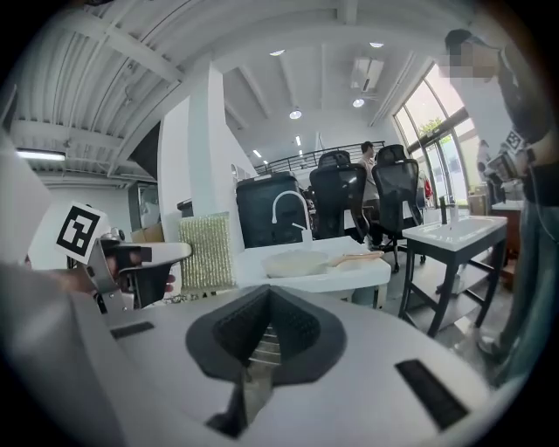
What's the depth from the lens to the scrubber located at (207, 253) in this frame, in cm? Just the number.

19.2

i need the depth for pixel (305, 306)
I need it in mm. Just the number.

71

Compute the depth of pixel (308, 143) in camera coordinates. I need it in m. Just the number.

5.419

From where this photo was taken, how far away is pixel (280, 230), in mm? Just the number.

1003

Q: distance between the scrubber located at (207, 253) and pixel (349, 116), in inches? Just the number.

279.5

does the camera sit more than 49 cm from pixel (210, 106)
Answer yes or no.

Yes.

